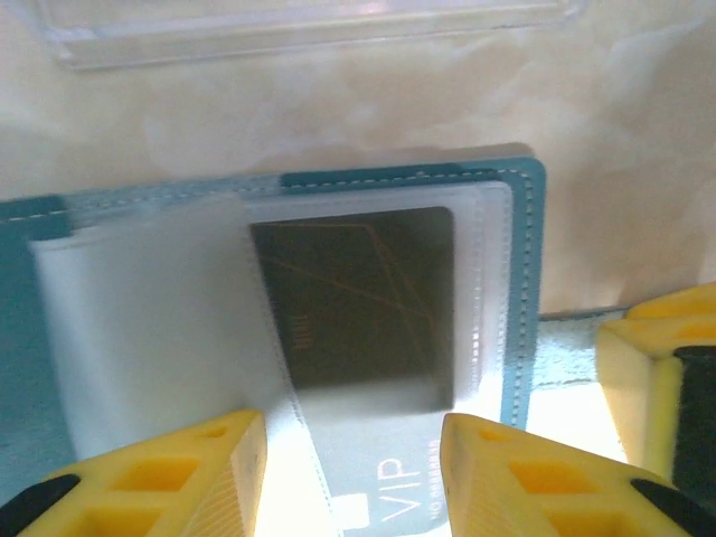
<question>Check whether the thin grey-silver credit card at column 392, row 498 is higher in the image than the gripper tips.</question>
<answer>No</answer>
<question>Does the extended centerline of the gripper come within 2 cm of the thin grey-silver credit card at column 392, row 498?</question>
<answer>No</answer>
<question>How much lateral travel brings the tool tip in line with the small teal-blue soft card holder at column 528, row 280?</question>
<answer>Right by 4.2 cm</answer>
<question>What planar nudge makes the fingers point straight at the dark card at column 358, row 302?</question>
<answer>Right by 0.1 cm, up by 2.2 cm</answer>
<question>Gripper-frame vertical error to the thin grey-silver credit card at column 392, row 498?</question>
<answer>Down by 3.4 cm</answer>
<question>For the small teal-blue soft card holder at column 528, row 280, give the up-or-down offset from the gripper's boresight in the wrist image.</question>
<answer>Up by 2.3 cm</answer>
